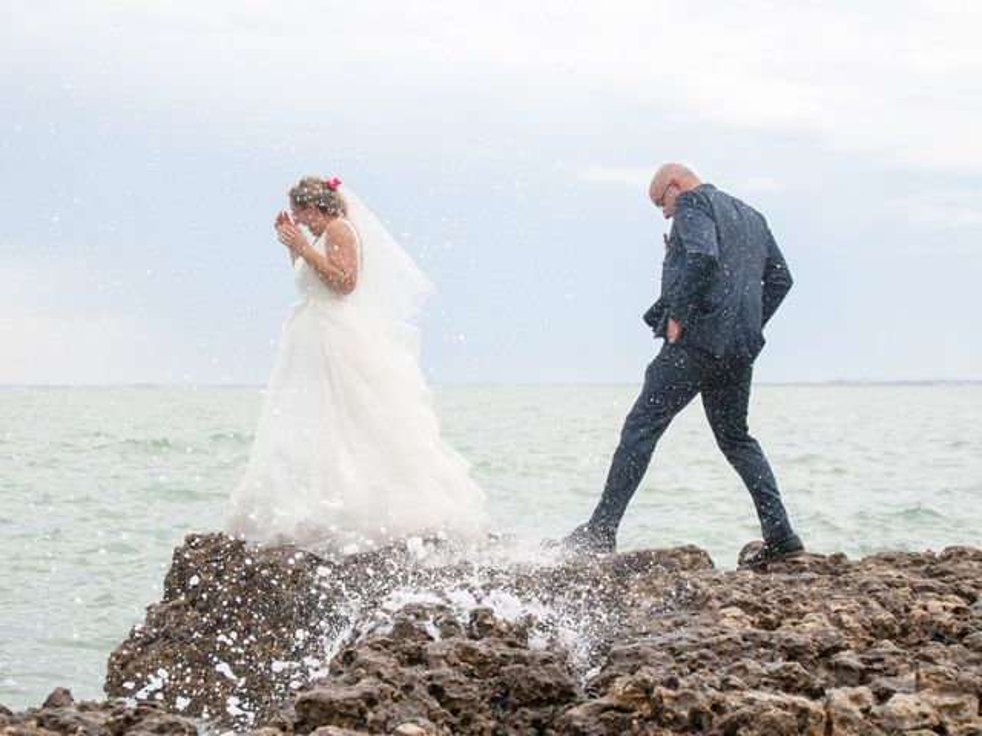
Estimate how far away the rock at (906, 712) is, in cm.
409.0
